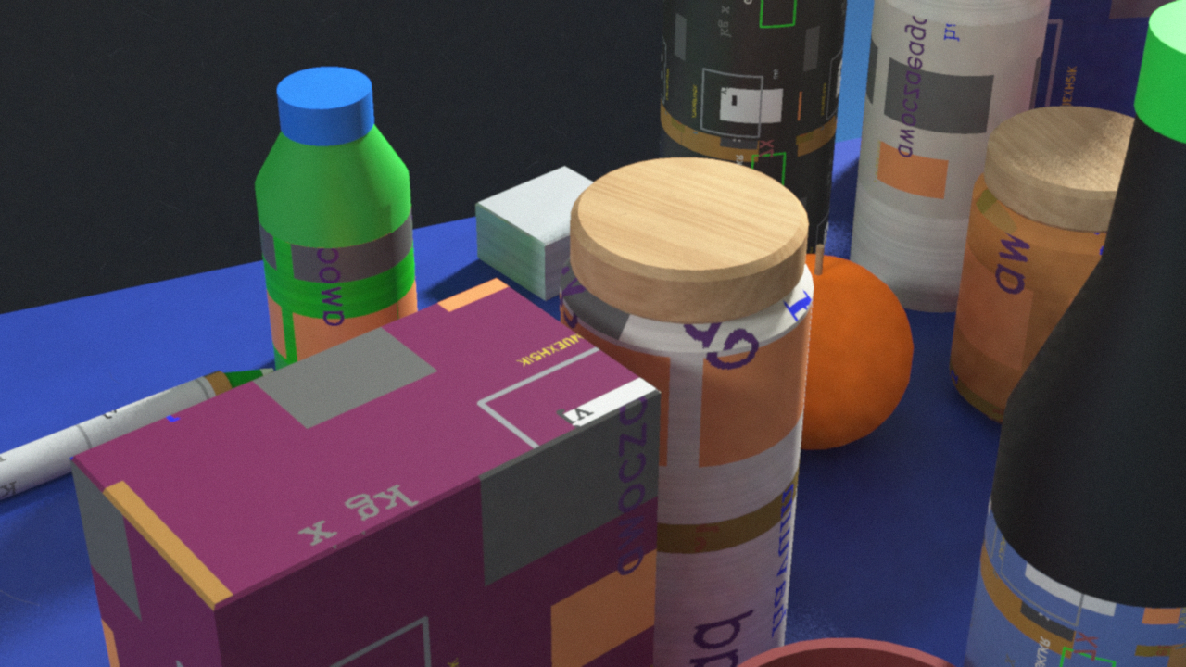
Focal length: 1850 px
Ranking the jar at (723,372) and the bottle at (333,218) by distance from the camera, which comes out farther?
The bottle
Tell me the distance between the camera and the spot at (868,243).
Approx. 27.0 in
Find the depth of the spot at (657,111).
Approx. 46.8 in
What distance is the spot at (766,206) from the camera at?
Approx. 17.6 in
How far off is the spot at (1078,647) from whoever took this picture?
Approx. 15.5 in
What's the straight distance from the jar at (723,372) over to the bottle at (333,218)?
Approx. 7.7 in
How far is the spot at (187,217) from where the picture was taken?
Approx. 43.1 in
